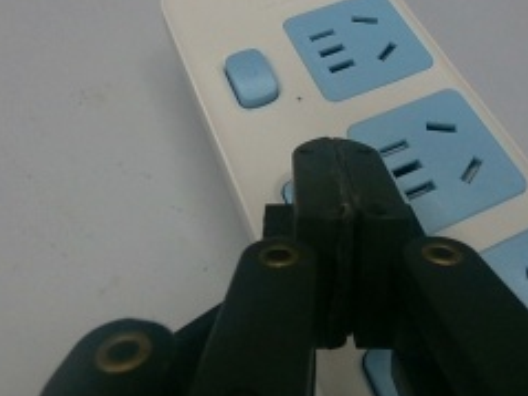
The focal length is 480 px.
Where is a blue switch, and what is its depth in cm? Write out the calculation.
Location: (248, 69)
Edges: (232, 87), (271, 68)
Span in pixels = sqrt((271 - 232)^2 + (87 - 68)^2) = 43 px
Real span: about 1.2 cm
Distance = focal length * real span / span in pixels = 480 * 1.2 / 43 = 13.4 cm
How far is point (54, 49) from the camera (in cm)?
17.9
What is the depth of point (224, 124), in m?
0.126
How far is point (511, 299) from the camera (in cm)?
6.1
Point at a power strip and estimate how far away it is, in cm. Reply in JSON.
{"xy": [314, 58], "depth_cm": 13.6}
